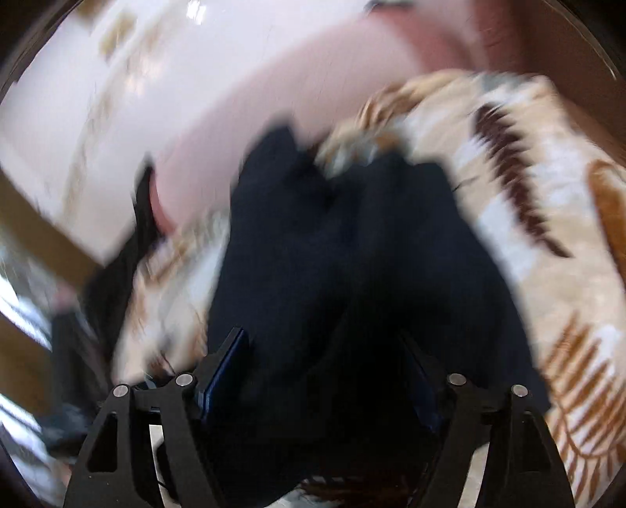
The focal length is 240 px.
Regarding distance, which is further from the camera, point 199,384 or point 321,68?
point 321,68

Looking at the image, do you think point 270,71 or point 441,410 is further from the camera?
point 270,71

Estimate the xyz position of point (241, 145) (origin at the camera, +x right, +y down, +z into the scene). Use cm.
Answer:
(-14.2, -22.8, 40.2)

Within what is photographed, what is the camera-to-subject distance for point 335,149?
354 millimetres

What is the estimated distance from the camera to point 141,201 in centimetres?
53.9

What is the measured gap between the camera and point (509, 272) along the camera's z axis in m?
0.148

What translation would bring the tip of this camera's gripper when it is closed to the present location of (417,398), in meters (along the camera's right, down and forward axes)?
(0.039, 0.017, -0.051)

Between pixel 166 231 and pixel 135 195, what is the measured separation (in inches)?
7.65

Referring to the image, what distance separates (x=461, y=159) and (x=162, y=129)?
2.584ft

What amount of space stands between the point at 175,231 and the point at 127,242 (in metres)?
0.233

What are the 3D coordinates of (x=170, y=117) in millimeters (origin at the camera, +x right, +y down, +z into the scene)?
(-441, -446, 527)

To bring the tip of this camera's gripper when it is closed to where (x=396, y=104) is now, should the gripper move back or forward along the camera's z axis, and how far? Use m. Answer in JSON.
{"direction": "forward", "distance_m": 0.162}

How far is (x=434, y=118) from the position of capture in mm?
262

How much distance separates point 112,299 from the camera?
0.536 metres

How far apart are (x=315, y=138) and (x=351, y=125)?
6.8 centimetres

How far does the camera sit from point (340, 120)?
0.345 metres

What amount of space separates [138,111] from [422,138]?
2.640 ft

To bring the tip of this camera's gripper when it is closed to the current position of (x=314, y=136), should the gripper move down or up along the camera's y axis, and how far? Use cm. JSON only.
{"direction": "up", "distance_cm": 25.6}

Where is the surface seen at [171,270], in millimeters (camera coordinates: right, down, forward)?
(-307, 14, 447)

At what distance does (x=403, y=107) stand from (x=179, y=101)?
0.616m

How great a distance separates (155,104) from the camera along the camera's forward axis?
0.482 meters

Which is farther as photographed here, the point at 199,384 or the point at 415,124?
the point at 415,124

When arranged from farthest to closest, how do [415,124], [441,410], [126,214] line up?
[126,214]
[415,124]
[441,410]

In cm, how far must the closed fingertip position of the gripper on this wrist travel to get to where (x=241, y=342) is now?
4.4

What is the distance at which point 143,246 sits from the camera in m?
0.561

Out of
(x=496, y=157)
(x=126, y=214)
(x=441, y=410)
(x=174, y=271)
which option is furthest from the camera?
(x=126, y=214)

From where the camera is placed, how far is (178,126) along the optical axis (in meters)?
0.553
